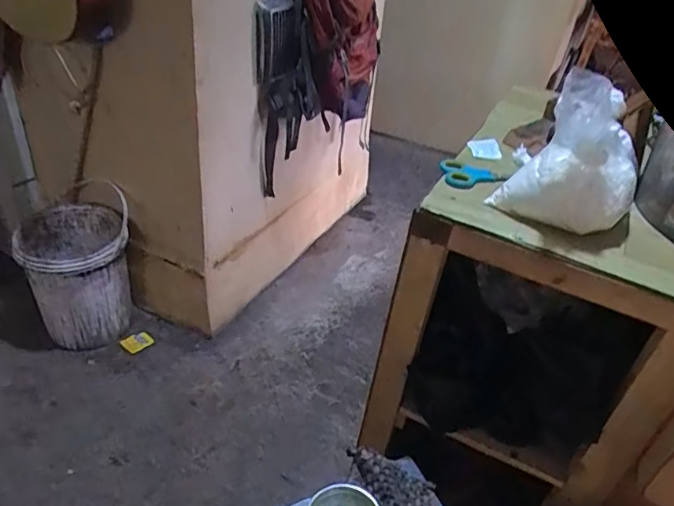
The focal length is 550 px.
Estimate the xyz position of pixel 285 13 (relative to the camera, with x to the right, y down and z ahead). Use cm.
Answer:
(-14.6, -67.7, 154.3)

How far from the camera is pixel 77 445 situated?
1.386 meters

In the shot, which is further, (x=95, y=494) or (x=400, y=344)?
(x=95, y=494)

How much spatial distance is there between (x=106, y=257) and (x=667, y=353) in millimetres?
1341

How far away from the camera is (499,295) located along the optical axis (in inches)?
26.52

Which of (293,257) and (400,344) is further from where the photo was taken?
(293,257)

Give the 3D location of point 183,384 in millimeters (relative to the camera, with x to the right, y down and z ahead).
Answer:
(-442, 378, 1576)

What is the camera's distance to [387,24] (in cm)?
261.0

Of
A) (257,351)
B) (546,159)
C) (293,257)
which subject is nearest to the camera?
(546,159)

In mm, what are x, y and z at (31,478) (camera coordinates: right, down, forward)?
(-732, 541, 1310)

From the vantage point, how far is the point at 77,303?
1.457 m

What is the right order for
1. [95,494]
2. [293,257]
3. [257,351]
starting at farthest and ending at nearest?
[293,257]
[257,351]
[95,494]

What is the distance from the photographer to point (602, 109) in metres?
0.555

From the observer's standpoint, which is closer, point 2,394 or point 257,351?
point 2,394

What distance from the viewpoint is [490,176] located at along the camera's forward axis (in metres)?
0.697

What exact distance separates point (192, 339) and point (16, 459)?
0.538m

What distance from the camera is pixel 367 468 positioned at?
0.658 m

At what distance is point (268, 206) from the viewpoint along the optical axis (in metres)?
1.850

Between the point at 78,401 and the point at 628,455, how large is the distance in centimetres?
133.4

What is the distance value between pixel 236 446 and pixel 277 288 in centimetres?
62.1

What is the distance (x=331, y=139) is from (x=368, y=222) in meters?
0.587

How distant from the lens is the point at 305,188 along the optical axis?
197.4 cm

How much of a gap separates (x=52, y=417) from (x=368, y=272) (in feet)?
3.880
